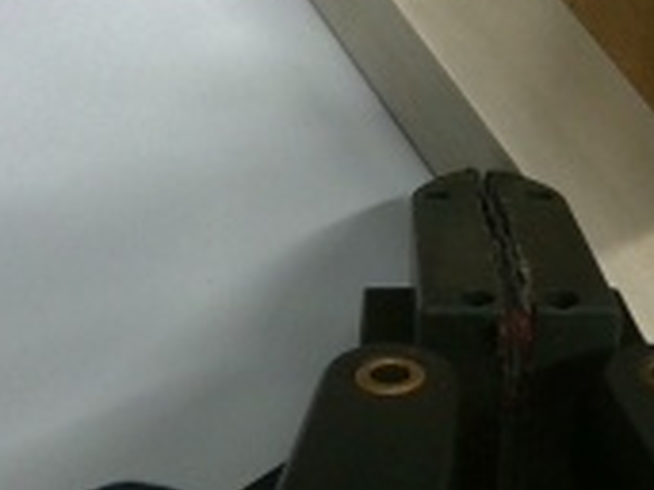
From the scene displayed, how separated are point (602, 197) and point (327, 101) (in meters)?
0.041

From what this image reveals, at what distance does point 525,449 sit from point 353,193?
0.149 feet

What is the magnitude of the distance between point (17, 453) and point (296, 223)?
1.82 inches

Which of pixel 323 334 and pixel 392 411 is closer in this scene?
pixel 392 411

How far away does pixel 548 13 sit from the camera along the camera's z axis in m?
0.125

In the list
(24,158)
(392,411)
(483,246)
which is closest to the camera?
(392,411)

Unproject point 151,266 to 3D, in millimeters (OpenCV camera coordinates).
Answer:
(-23, 3, 114)

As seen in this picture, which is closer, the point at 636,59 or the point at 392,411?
the point at 392,411

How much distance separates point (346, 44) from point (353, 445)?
3.02 inches

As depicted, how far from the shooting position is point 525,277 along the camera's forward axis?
0.266ft

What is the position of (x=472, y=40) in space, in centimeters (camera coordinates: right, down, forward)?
(2.1, -2.9, 11.5)

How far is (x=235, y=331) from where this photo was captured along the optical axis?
112 mm

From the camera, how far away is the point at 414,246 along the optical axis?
0.089m

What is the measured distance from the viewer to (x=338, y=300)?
109mm

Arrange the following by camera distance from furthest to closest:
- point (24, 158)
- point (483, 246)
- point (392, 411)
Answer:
point (24, 158), point (483, 246), point (392, 411)

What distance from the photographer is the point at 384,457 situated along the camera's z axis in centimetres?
6.2

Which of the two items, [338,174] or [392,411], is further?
[338,174]

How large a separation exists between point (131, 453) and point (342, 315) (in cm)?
3.1

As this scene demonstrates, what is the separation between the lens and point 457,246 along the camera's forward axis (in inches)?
3.46

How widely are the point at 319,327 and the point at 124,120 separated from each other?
0.135 ft

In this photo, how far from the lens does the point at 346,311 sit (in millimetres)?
109

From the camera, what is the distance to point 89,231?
4.49 inches

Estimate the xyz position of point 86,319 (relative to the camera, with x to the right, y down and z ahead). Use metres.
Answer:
(-0.030, 0.009, 0.109)
